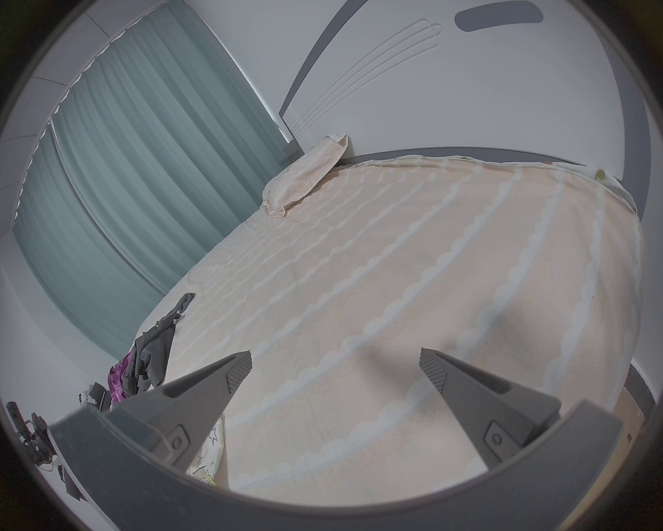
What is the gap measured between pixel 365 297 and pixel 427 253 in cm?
9.4

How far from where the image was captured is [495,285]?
5.29 inches

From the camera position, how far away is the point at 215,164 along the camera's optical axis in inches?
45.12

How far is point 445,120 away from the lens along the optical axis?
0.271m

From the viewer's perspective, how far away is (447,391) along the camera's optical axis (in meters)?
0.061

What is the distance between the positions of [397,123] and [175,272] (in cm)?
191.6

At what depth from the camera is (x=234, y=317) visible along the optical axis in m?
0.320

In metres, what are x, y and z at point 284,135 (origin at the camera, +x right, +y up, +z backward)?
(-0.378, 1.069, -1.246)

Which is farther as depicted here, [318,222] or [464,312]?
[318,222]

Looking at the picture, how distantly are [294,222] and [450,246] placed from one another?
1.363 feet

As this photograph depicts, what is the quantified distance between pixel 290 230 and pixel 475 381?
48.5cm

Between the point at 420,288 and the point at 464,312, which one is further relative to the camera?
the point at 420,288

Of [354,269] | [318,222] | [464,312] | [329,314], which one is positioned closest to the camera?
[464,312]

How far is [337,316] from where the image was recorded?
0.686ft

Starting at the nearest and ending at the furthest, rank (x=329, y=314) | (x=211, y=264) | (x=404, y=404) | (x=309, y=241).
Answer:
(x=404, y=404)
(x=329, y=314)
(x=309, y=241)
(x=211, y=264)

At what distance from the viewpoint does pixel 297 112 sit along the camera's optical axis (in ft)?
2.415

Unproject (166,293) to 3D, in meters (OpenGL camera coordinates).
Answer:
(-1.582, -0.267, -1.337)

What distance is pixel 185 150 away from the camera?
3.227 ft

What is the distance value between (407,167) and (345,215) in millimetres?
221

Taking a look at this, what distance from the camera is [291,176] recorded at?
0.647 m

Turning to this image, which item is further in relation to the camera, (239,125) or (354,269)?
(239,125)

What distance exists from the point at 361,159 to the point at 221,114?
4.200 ft

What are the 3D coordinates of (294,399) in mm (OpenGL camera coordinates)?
(-37, -137, -157)
